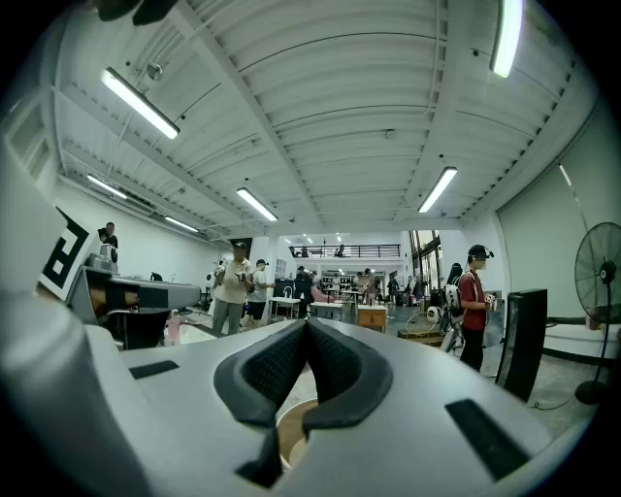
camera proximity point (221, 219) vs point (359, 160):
Point (359, 160)
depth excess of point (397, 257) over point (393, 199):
1.97 metres
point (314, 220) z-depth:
3.72 metres
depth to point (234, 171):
2.07 metres
